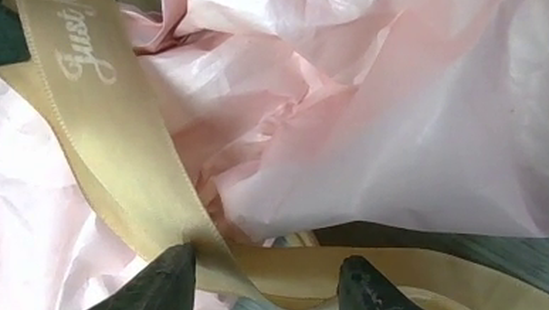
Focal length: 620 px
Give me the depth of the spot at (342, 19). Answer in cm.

Somewhere near 13.0 cm.

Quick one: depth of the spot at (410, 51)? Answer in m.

Looks like 0.118 m.

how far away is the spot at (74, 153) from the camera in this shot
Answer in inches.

Depth: 6.4 in.

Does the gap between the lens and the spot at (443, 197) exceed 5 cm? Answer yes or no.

Yes

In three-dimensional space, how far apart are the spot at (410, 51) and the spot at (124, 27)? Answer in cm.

Just about 7.9 cm.

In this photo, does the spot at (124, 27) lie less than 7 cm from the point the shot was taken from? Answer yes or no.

No

